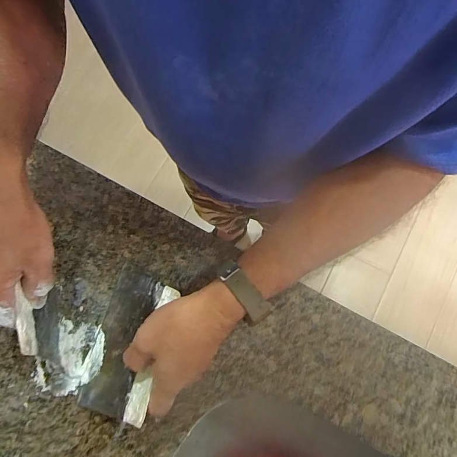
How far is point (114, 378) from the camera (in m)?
0.32
